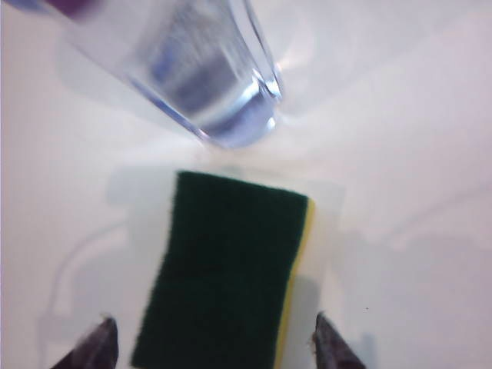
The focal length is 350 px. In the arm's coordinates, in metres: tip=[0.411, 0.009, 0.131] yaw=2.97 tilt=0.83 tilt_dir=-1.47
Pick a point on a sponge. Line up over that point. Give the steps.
Sponge: at (217, 309)
Where the gripper would land: (276, 298)
Error right in the picture ≈ -0.029 m
Error up in the picture ≈ -0.007 m
Picture right, in the arm's axes = (cos(yaw), sin(yaw)) = (cos(2.97), sin(2.97)) = (-0.985, 0.171)
Picture up, in the arm's axes = (-sin(yaw), cos(yaw)) = (-0.171, -0.985)
Move = error right * picture right + error up * picture up = -0.029 * (-0.985, 0.171) + (-0.007) * (-0.171, -0.985) = (0.030, 0.002) m
Target = tip + move = (0.411, 0.009) + (0.030, 0.002) = (0.441, 0.011) m
Distance to move = sqrt(0.030^2 + 0.002^2) = 0.030 m
Lined up already (within 0.02 m)? 0.030 >= 0.02, so no
